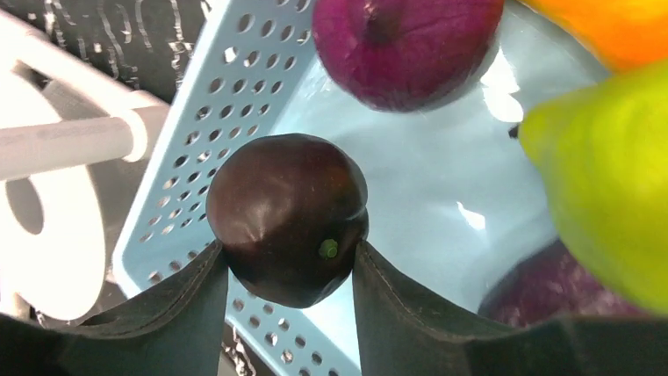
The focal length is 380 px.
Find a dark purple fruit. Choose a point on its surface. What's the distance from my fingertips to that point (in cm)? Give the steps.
Where the fingertips would meet: at (291, 247), depth ≈ 14.9 cm
Dark purple fruit: at (286, 212), depth ≈ 12.1 cm
Forward = object depth − fingertip depth = 12.1 − 14.9 = -2.8 cm
Right of the fingertips ≈ -0.1 cm
Down from the fingertips ≈ -1.5 cm
Distance = √(forward² + right² + down²) = √((-2.8)² + (-0.1)² + (-1.5)²) = 3.2 cm
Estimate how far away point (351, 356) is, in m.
0.25
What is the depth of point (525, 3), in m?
0.15
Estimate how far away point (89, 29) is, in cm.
30.1
